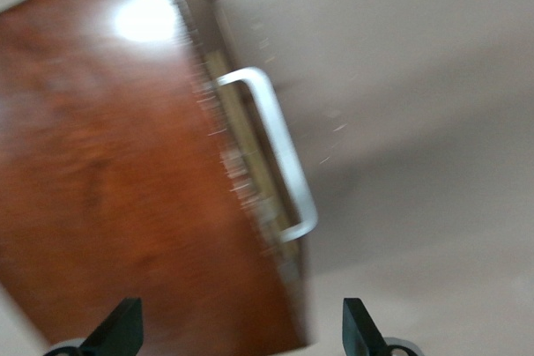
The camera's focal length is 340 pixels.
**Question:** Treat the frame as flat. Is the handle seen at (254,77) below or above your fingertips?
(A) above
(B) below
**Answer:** (A)

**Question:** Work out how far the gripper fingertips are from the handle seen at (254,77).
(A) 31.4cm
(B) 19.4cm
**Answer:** (B)

